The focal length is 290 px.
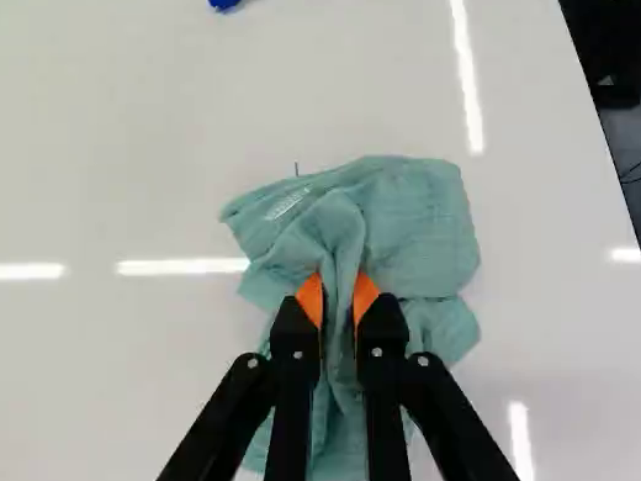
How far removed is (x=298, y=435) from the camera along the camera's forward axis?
0.318ft

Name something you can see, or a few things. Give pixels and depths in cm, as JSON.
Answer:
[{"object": "green towel", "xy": [406, 230], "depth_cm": 19.8}]

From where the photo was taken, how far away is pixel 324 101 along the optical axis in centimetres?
25.7

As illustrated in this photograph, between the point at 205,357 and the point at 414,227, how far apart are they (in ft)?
0.578

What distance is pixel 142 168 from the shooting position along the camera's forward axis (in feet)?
0.834

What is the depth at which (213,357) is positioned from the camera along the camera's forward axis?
21.8 centimetres

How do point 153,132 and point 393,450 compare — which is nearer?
point 393,450

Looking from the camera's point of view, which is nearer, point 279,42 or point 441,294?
point 441,294

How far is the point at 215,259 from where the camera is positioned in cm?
23.4

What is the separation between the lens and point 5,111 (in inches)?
10.85

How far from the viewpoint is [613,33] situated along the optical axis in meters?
0.822

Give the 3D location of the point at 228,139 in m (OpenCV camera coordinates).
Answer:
(-0.078, -0.086, 0.255)

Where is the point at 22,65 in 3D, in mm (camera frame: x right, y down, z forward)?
(-289, -169, 286)

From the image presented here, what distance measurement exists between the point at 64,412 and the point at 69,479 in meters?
0.044

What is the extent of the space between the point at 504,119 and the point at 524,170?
0.049 meters

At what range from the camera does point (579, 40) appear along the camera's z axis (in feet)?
2.868

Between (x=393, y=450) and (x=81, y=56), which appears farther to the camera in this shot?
(x=81, y=56)

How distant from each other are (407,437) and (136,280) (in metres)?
0.227
